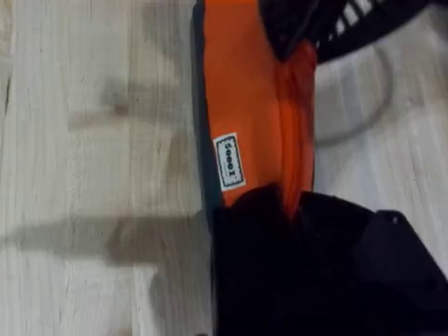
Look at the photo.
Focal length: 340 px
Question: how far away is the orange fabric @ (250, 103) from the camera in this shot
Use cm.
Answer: 20.1

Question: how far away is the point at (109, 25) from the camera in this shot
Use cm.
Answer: 28.5

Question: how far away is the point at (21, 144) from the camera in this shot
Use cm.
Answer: 24.6

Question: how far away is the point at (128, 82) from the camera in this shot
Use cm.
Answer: 27.6

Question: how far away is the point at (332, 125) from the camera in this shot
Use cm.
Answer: 30.7

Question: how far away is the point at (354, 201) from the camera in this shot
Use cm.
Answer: 29.3

